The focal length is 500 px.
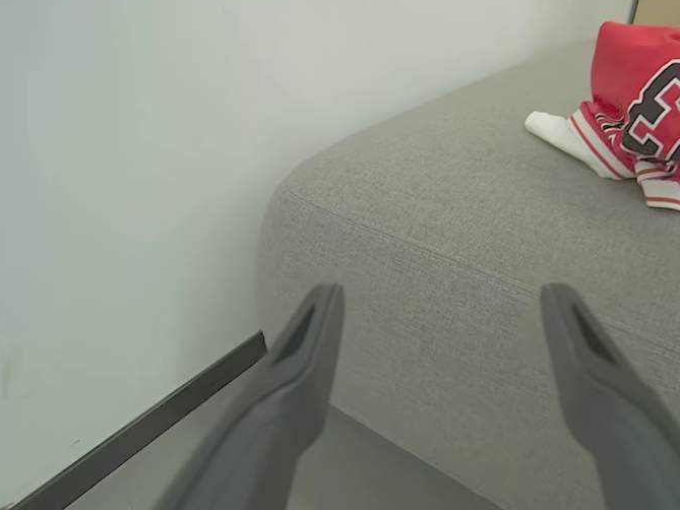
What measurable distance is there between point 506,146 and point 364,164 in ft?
0.446

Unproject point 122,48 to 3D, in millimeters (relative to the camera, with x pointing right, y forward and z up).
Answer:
(-178, 448, 172)

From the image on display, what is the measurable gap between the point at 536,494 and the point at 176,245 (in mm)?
423

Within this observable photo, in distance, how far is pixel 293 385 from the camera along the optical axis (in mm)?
83

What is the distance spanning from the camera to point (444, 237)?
38.0 cm

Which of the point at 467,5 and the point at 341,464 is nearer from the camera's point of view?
the point at 341,464

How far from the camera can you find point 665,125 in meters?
0.321

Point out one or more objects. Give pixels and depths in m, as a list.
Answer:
- numbered garment (666, 116): 0.318 m

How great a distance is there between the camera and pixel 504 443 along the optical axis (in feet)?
1.207

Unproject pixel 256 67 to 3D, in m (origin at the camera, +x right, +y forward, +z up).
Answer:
(-0.086, 0.546, 0.198)

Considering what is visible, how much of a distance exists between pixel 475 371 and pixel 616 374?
0.304m

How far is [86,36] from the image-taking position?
426 millimetres

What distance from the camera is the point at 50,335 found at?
51.1 cm

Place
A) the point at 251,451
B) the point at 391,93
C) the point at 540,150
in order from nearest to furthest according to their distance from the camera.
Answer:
the point at 251,451 → the point at 540,150 → the point at 391,93

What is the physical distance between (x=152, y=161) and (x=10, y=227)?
0.409ft

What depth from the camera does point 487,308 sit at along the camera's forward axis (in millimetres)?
350

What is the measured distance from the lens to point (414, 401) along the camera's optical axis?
1.373 feet

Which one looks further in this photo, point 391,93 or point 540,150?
point 391,93
